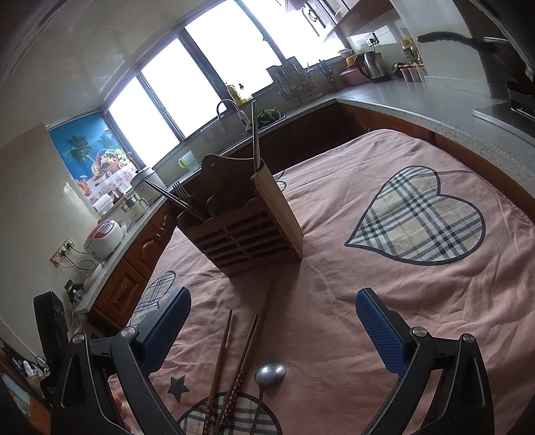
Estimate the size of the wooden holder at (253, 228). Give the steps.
True size ≈ 18.3 cm
Edge pixels: (202, 162), (261, 265)
Size in the image = sqrt((261 - 202)^2 + (265 - 162)^2) = 119 px
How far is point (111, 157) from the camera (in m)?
1.686
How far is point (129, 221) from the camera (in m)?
1.434
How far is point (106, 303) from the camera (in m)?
0.761
